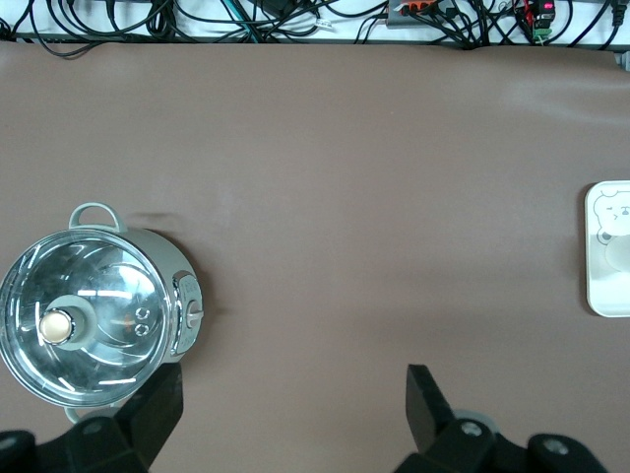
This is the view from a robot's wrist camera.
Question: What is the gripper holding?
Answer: The gripper does not appear to be holding anything.

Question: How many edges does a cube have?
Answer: Twelve edges

Question: Guess how far the pot @ [94, 311] is from the lens. No need to be exact. Tell me briefly.
Answer: The pot @ [94, 311] sits 49 cm from the camera.

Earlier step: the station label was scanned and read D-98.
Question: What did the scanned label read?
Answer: D-98

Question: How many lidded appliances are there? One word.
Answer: One

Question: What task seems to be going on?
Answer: A robot seems to be working with kitchen items on a table.

